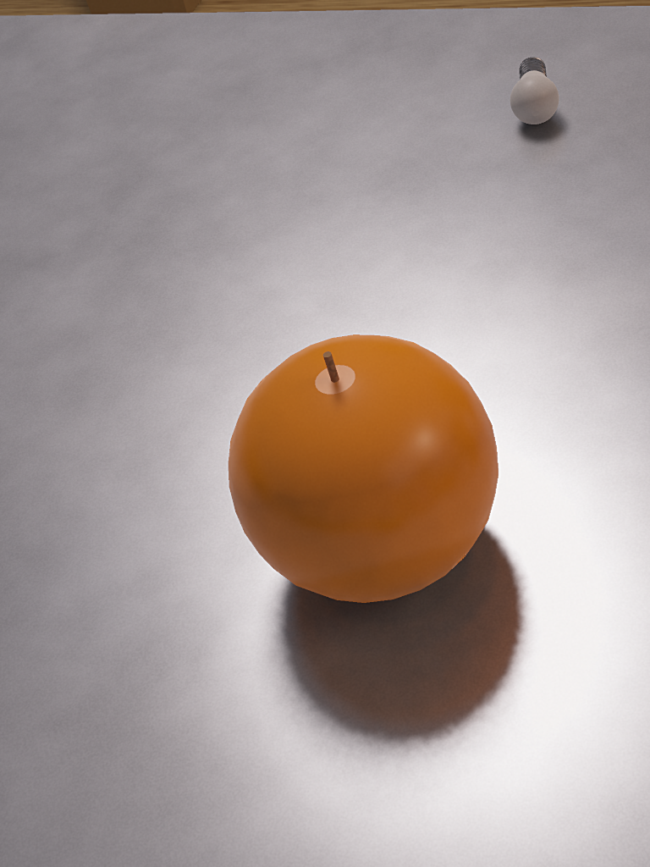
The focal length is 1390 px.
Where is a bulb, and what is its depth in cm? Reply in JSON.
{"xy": [534, 93], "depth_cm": 59.1}
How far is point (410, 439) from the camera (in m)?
0.396
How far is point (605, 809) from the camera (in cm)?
37.9
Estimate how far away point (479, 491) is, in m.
0.411
